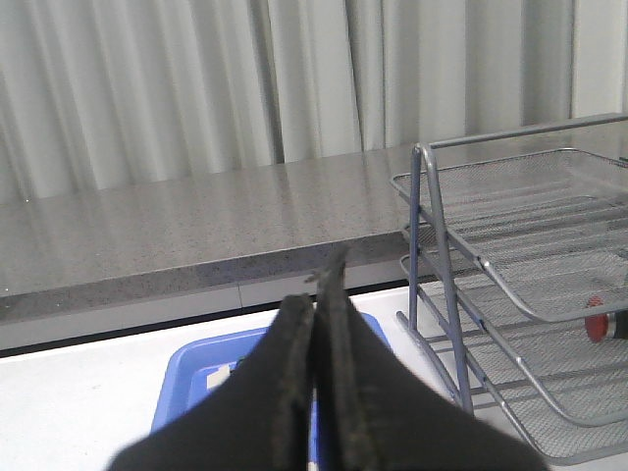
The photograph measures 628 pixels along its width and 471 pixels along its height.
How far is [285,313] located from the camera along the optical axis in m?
0.107

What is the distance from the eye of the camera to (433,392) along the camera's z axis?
74mm

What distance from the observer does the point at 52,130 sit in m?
1.187

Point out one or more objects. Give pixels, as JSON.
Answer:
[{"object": "rack", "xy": [437, 246]}, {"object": "red cap", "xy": [596, 320]}]

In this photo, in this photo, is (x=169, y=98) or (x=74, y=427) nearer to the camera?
(x=74, y=427)

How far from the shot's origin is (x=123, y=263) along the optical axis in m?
0.736

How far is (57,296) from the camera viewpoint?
2.246 ft

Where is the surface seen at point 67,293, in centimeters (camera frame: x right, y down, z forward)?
(-34.9, 11.3, 68.5)

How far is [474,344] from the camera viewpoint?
0.563 meters

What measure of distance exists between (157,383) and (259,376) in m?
0.579

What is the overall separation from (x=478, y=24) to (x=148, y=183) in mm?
936

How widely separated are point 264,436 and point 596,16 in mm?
1449

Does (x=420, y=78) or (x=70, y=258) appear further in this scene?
(x=420, y=78)

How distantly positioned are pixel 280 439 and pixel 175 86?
121.0 cm

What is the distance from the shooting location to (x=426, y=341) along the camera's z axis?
1.923 ft

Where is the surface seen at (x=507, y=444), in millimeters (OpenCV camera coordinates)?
(24, 29, 61)

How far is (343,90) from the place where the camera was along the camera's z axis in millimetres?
1214

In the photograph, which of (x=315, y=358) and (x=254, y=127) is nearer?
(x=315, y=358)
